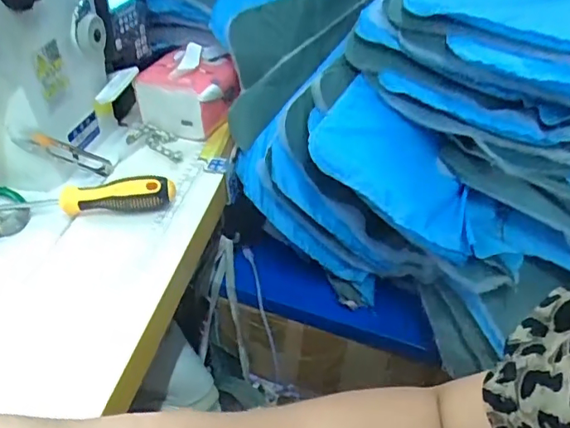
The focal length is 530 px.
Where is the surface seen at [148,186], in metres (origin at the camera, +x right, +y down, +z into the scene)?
(-0.134, -0.027, 0.516)

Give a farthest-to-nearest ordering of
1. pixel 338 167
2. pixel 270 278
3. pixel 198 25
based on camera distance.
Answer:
pixel 198 25, pixel 270 278, pixel 338 167

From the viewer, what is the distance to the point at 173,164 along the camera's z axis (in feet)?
2.00

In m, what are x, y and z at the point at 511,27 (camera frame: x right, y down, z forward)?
(0.251, -0.207, 0.609)

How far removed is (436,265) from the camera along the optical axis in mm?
549

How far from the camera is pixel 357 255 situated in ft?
2.03

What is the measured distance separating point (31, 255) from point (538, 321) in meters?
0.46

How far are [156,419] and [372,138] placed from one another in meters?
0.40

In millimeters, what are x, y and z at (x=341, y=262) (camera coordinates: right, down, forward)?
(66, 57, 632)

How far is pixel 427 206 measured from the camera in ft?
1.78

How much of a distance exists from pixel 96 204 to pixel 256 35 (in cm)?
35.9

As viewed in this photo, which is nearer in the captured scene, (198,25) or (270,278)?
(270,278)

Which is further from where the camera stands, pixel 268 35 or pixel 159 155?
pixel 268 35

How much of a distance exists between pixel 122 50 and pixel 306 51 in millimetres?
234

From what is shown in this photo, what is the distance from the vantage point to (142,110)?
672mm

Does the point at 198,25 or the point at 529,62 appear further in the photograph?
the point at 198,25

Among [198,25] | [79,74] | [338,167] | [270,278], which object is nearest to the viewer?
[338,167]

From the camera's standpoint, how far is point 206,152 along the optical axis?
0.64m

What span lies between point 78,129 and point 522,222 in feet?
1.61

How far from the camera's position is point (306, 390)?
728 millimetres

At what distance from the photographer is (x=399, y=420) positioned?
321 millimetres

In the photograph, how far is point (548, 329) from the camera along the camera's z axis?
11.75 inches

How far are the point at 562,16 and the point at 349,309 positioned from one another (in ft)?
1.39
